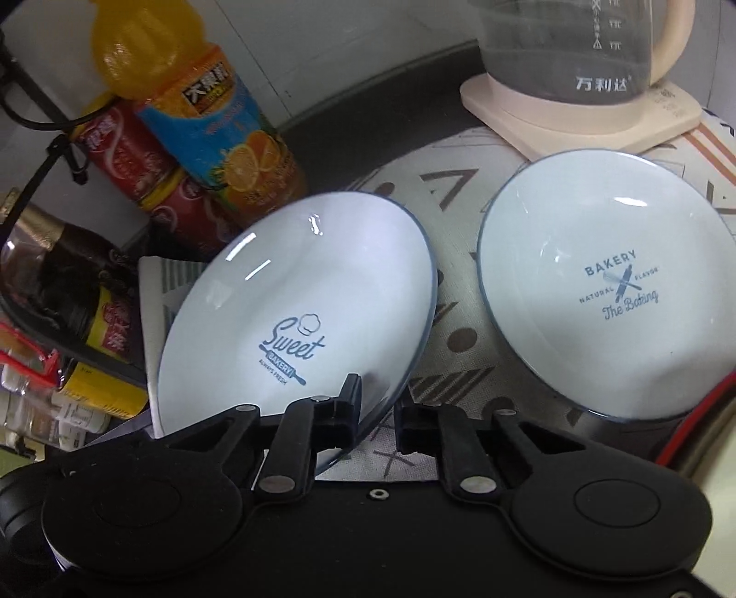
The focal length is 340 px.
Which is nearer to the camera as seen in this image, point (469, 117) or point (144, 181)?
point (144, 181)

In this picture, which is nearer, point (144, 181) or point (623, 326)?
point (623, 326)

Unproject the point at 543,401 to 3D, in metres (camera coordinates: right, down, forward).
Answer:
(0.086, 0.052, 0.158)

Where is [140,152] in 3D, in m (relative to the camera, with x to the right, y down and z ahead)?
(-0.198, -0.124, 0.212)

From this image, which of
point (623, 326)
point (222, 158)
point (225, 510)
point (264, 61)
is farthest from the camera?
point (264, 61)

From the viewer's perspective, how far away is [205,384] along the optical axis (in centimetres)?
19.2

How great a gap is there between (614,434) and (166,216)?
0.361 meters

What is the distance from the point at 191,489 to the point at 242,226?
0.913 ft

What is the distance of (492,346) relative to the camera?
183 millimetres

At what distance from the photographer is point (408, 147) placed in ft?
0.911

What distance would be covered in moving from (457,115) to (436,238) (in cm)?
14.3

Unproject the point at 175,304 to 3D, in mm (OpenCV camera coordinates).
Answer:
(-164, 3, 243)

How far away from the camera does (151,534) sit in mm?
35

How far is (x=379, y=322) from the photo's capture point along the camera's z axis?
7.17 inches

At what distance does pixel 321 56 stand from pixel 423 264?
0.248 metres

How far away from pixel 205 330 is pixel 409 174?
19.4 centimetres

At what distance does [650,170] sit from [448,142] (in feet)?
0.546

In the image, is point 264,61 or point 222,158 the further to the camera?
point 264,61

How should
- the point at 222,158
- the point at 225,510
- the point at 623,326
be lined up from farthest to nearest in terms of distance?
the point at 222,158 > the point at 623,326 > the point at 225,510

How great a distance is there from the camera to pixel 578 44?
13.7 cm

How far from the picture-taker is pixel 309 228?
0.218 meters

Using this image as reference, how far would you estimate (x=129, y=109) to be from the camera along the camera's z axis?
187mm

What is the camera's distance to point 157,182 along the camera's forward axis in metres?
0.234
